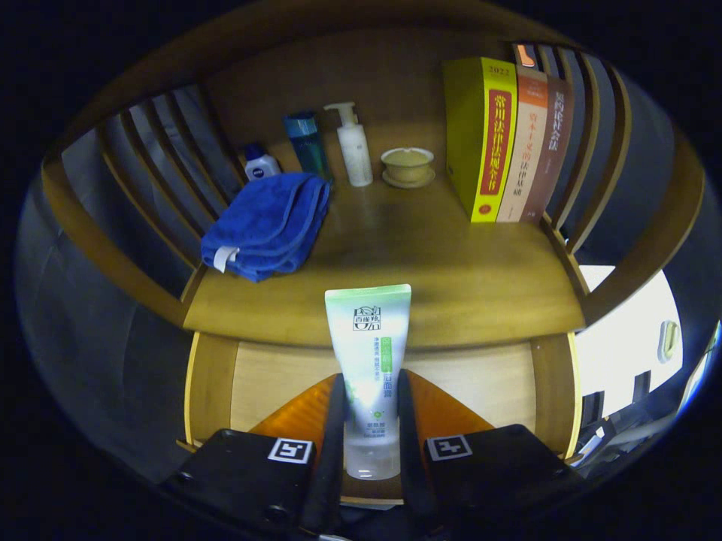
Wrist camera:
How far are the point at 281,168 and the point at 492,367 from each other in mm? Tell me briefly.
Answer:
The distance is about 547 millimeters.
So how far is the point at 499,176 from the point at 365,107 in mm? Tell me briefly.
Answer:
roughly 244 millimeters
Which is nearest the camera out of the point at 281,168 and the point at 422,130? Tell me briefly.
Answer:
That's the point at 422,130.
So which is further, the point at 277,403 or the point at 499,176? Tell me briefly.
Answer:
The point at 277,403 is the more distant one.
